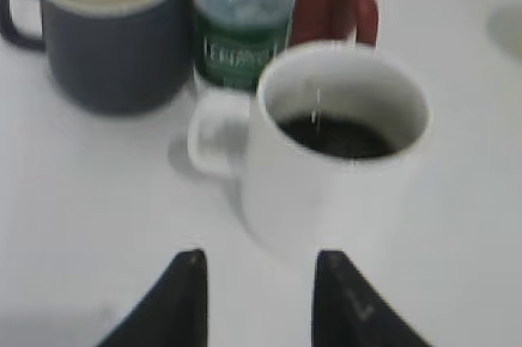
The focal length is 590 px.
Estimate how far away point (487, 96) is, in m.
0.402
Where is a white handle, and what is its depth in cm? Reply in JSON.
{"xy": [220, 113], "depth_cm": 28.6}
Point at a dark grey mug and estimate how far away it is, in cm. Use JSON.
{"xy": [115, 38], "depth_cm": 32.2}
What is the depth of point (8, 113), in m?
0.369
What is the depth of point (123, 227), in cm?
31.7
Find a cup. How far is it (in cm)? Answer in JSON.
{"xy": [311, 198], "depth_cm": 26.4}
